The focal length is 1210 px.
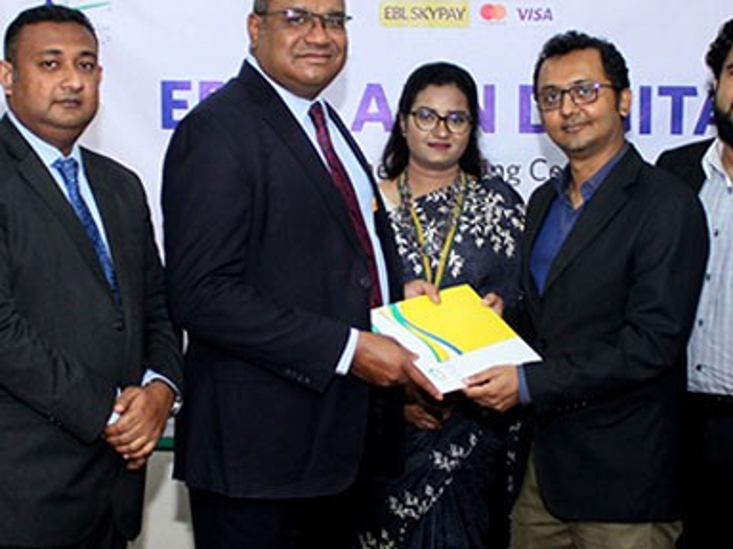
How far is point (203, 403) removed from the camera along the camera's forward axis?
2.61 meters

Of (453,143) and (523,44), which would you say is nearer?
(453,143)

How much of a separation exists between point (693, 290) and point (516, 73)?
5.56 feet

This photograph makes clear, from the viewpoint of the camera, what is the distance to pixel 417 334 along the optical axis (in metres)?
2.65

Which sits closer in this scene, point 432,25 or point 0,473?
point 0,473

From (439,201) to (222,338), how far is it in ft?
2.93

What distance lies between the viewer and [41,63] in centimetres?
263

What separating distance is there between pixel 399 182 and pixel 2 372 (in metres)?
1.30

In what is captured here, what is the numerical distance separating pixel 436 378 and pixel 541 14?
212 cm

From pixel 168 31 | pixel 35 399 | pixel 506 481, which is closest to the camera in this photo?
pixel 35 399

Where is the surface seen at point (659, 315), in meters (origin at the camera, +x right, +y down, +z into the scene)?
(0.67, 0.10, 2.78)

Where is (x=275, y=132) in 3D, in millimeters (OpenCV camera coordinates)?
(-195, -304, 2618)

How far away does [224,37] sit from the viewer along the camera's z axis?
4.32 metres

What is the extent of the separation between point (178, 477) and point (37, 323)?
46cm

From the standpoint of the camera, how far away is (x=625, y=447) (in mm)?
2833

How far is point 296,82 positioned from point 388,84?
169cm

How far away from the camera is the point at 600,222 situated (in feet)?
9.35

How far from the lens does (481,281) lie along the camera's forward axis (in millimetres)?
3095

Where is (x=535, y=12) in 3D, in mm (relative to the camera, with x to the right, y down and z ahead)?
(597, -924, 4335)

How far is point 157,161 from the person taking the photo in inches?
172

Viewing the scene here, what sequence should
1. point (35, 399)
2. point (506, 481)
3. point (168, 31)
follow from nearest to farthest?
point (35, 399)
point (506, 481)
point (168, 31)

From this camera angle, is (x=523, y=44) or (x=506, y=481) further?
(x=523, y=44)

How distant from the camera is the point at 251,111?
2.63 m
